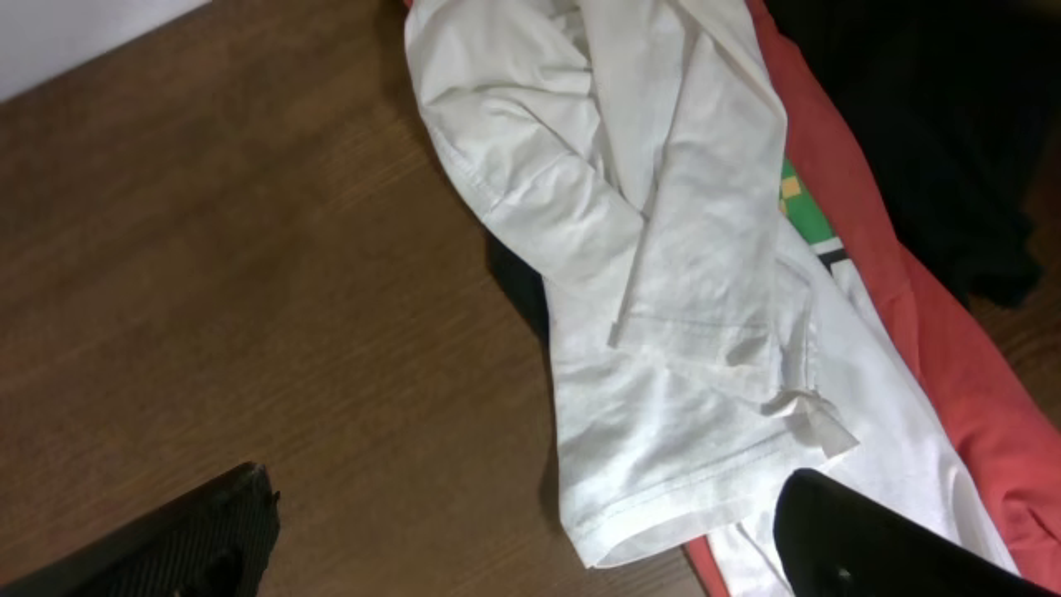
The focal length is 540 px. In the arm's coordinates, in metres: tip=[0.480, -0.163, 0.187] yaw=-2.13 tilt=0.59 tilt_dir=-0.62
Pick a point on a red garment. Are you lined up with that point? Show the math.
Red garment: at (1003, 436)
Spot straight below the gripper: (510, 418)
Error right in the image ≈ 0.244 m
Error up in the image ≈ -0.005 m
Image right, in the arm's axes = (cos(yaw), sin(yaw)) = (cos(-2.13), sin(-2.13)) = (-0.531, -0.848)
Image up, in the arm's axes = (-sin(yaw), cos(yaw)) = (0.848, -0.531)
Move = error right × image right + error up × image up = 0.244 × (-0.531, -0.848) + (-0.005) × (0.848, -0.531) = (-0.134, -0.204) m
Target = tip + move = (0.480, -0.163) + (-0.134, -0.204) = (0.346, -0.367) m
Length of the move = √((-0.134)² + (-0.204)²) = 0.244 m
Lined up (within 0.02 m)? 0.244 ≥ 0.02, so no
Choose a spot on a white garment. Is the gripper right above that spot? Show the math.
White garment: at (602, 110)
Spot straight below the gripper: (510, 418)
Error right in the image ≈ 0.043 m
Error up in the image ≈ 0.154 m
Image right, in the arm's axes = (cos(yaw), sin(yaw)) = (cos(-2.13), sin(-2.13)) = (-0.531, -0.848)
Image up, in the arm's axes = (-sin(yaw), cos(yaw)) = (0.848, -0.531)
Move = error right × image right + error up × image up = 0.043 × (-0.531, -0.848) + 0.154 × (0.848, -0.531) = (0.108, -0.118) m
Target = tip + move = (0.480, -0.163) + (0.108, -0.118) = (0.588, -0.281) m
Length of the move = √(0.108² + (-0.118)²) = 0.160 m
Lined up (within 0.02 m)? 0.160 ≥ 0.02, so no
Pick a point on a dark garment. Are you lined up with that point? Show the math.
Dark garment: at (937, 68)
Spot straight below the gripper: (510, 418)
Error right in the image ≈ 0.239 m
Error up in the image ≈ 0.198 m
Image right, in the arm's axes = (cos(yaw), sin(yaw)) = (cos(-2.13), sin(-2.13)) = (-0.531, -0.848)
Image up, in the arm's axes = (-sin(yaw), cos(yaw)) = (0.848, -0.531)
Move = error right × image right + error up × image up = 0.239 × (-0.531, -0.848) + 0.198 × (0.848, -0.531) = (0.041, -0.308) m
Target = tip + move = (0.480, -0.163) + (0.041, -0.308) = (0.521, -0.471) m
Length of the move = √(0.041² + (-0.308)²) = 0.311 m
Lined up (within 0.02 m)? 0.311 ≥ 0.02, so no
